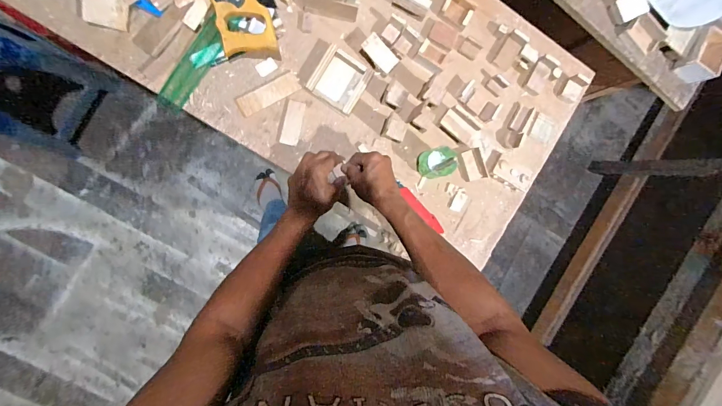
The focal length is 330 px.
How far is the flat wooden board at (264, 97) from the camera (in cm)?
62.4
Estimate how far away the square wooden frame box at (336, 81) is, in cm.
62.5
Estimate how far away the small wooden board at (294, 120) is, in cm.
63.0
